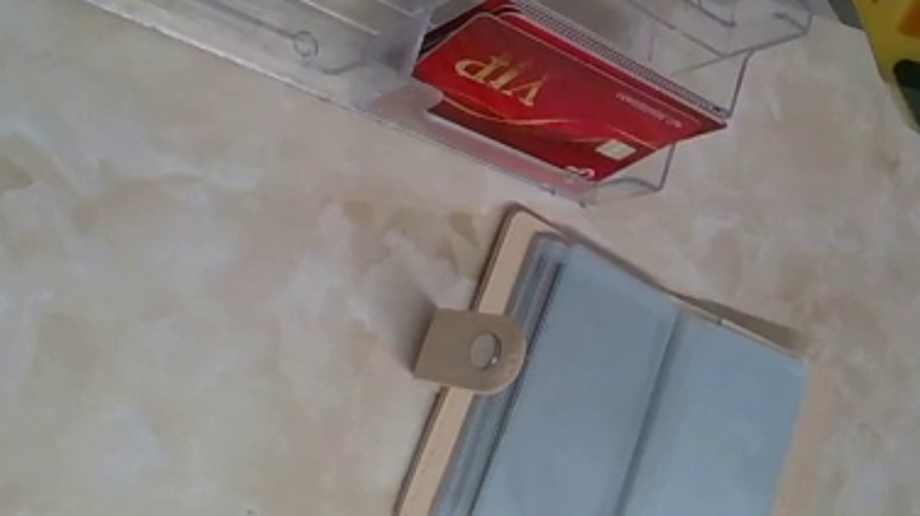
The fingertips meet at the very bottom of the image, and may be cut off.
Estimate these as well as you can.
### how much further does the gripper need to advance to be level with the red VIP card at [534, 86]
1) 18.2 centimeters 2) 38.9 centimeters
1

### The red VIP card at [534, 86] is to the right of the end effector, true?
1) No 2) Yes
2

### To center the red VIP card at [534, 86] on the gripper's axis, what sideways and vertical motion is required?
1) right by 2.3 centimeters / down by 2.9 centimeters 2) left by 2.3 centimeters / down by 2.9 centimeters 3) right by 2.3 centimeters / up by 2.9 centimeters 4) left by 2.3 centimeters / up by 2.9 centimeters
1

